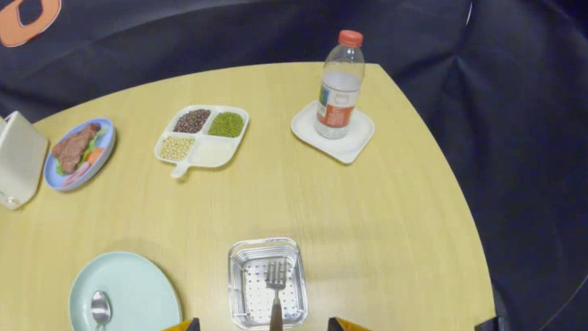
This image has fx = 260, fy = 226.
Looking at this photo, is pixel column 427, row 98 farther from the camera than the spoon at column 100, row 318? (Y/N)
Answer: Y.
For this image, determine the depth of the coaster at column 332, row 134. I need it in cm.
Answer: Around 46.4 cm.
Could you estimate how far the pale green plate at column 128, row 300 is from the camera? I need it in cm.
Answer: Around 27.2 cm.
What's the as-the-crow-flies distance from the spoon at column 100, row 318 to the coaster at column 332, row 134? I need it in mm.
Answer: Around 523 mm.
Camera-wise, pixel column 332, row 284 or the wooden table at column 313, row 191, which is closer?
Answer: Pixel column 332, row 284.
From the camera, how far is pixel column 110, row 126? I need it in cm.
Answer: Around 48.1 cm.
